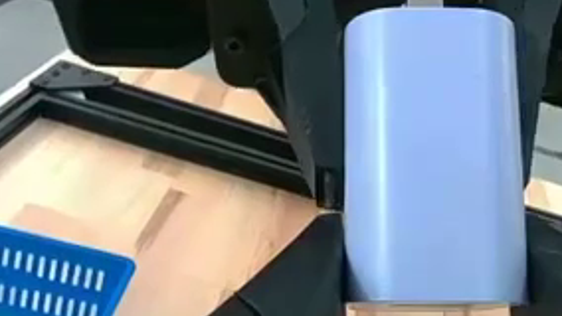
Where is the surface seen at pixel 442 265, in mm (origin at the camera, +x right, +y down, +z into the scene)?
(22, 15, 86)

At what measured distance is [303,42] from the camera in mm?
127

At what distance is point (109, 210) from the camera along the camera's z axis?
0.533 meters

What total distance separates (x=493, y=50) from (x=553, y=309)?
38 mm

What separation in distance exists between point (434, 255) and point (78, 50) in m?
0.133

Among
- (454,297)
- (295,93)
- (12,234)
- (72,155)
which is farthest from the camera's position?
(72,155)

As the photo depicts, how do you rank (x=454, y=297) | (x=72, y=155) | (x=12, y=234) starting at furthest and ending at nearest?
(x=72, y=155) > (x=12, y=234) > (x=454, y=297)

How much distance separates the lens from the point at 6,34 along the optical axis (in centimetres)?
256.6

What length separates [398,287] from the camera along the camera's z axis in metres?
0.087

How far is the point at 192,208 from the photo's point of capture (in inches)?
22.03

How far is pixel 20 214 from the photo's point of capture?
50.5cm

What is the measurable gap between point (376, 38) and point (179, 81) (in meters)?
0.658

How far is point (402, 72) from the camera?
0.092m

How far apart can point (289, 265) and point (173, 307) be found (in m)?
0.392

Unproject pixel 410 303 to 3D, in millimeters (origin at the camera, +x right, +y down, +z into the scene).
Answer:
(18, 20, 88)

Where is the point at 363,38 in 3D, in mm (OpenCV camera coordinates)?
(13, -18, 96)

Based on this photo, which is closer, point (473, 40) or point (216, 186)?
point (473, 40)

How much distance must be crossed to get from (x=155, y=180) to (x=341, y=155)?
483 millimetres

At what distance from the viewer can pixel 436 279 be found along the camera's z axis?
86mm

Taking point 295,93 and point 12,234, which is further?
point 12,234

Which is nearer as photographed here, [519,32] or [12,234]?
[519,32]

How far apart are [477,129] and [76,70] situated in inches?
24.60

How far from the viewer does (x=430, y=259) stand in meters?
0.087
